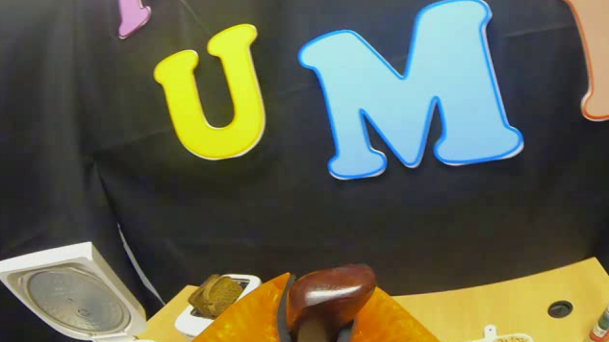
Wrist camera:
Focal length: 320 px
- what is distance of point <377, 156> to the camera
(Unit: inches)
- 20.1 in
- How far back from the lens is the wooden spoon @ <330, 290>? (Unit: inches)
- 3.6 in
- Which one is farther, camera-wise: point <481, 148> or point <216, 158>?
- point <216, 158>
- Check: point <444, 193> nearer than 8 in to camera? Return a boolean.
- false
